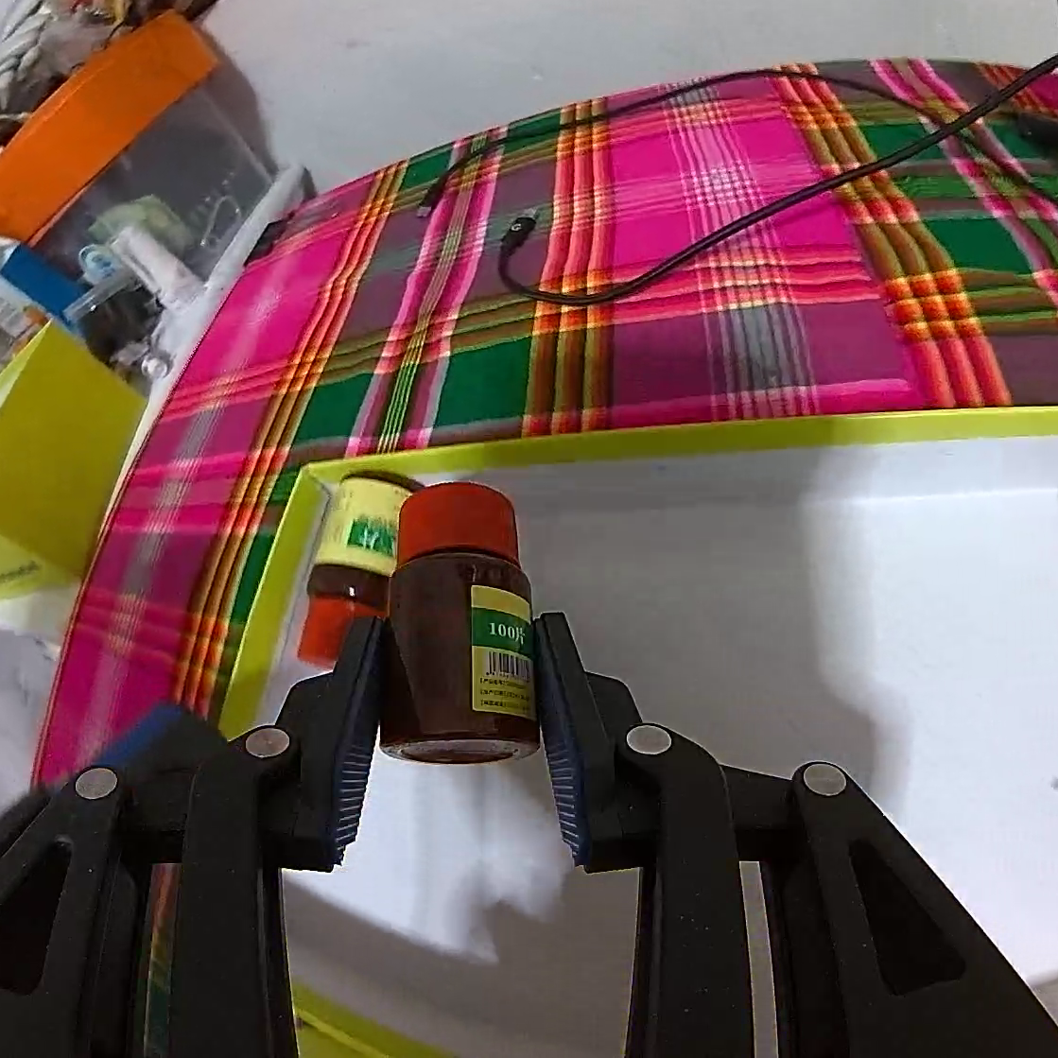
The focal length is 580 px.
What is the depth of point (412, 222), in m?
0.311
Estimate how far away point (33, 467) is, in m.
0.279
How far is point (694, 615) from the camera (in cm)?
13.2
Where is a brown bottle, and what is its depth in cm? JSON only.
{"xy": [460, 702], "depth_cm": 9.7}
